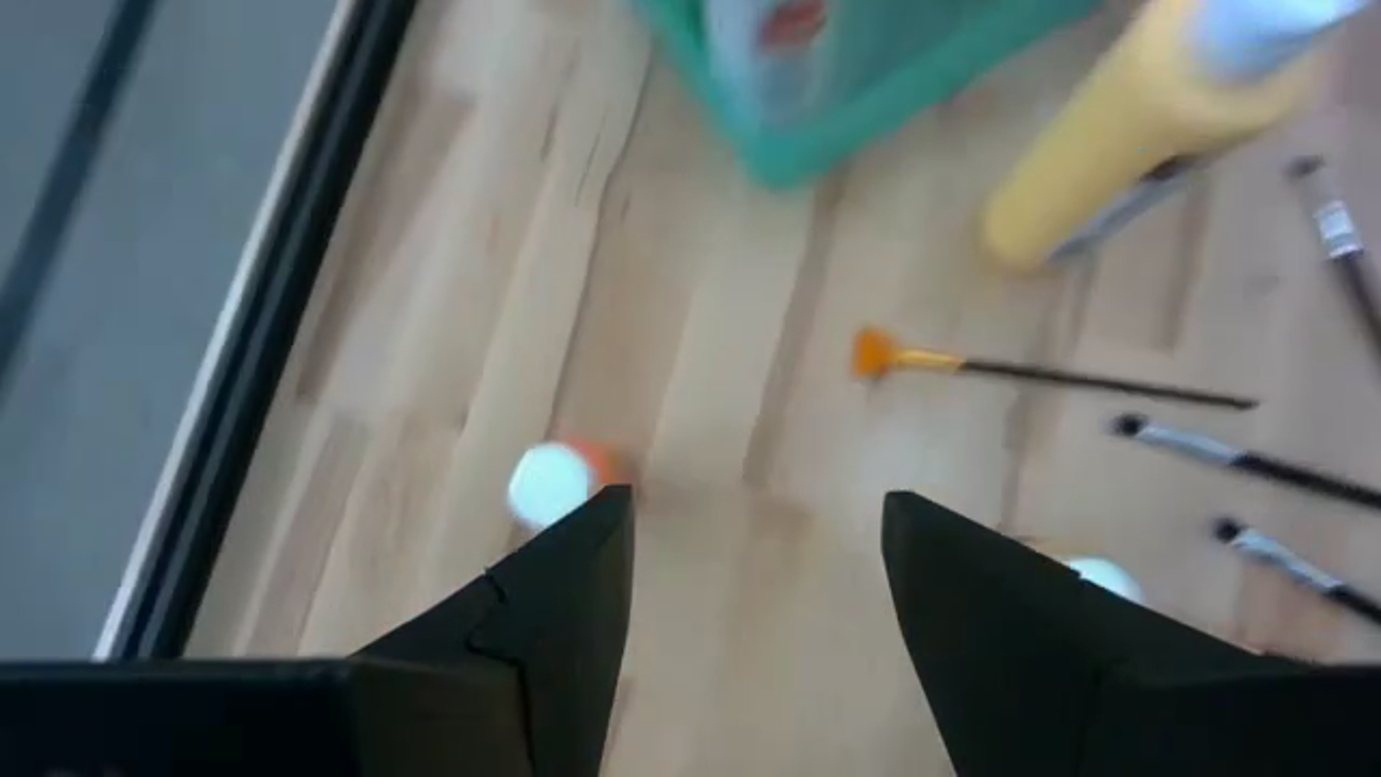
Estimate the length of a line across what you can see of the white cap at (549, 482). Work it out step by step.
Actual span ≈ 2.8 cm
Edges: (516, 516), (577, 455)
Apparent span = √((577 − 516)² + (516 − 455)²) = 86 px
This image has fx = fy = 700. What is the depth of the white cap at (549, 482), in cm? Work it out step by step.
Distance = focal length × actual span ÷ apparent span = 700 × 2.8 ÷ 86 = 22.8 cm
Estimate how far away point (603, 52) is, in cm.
35.4
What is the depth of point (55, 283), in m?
1.294
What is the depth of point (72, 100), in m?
1.336
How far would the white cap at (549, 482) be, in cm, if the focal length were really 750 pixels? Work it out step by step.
Distance = focal length × actual span ÷ apparent span = 750 × 2.8 ÷ 86 = 24.4 cm
